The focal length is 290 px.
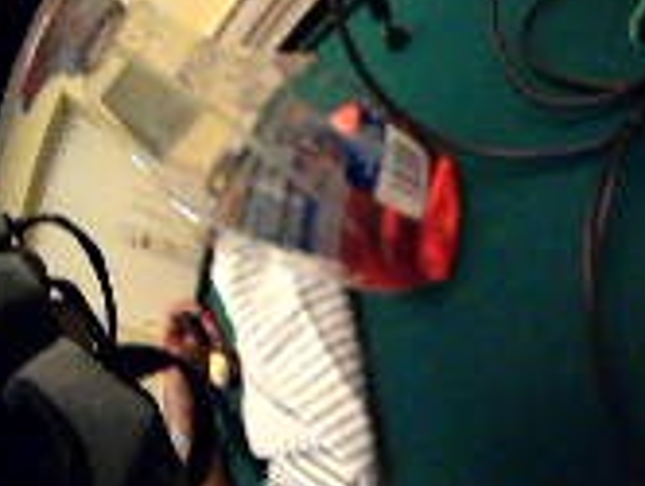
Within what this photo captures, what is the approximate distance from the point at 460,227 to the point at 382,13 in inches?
13.43

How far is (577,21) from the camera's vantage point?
0.393 feet

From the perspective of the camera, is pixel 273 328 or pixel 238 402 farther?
pixel 238 402

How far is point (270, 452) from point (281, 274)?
160mm

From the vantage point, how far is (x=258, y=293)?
25.8 cm

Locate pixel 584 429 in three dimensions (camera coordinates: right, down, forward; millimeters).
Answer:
(98, 84, 76)

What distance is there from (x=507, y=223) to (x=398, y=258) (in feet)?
0.215

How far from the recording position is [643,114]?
67 millimetres

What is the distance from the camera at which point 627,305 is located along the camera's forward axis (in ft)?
0.243

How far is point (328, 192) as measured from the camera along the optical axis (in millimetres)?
130

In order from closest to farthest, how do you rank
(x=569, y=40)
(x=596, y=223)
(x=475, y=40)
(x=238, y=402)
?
(x=596, y=223)
(x=569, y=40)
(x=475, y=40)
(x=238, y=402)

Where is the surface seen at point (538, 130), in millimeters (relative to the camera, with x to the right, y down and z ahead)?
(123, -70, 136)

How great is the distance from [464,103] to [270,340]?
0.803 feet

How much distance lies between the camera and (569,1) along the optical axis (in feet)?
0.418

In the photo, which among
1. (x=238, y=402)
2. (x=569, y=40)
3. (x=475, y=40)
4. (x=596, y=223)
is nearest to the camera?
(x=596, y=223)

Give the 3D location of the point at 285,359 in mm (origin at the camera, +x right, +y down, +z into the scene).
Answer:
(-33, 88, 229)

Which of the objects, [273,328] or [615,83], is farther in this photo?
[273,328]

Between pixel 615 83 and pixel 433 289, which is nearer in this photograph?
pixel 615 83

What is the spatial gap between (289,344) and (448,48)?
0.316 metres

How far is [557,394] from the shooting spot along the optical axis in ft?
0.304

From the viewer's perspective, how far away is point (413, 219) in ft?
0.501

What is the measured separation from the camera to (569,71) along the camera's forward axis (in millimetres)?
120

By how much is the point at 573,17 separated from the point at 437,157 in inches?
6.19
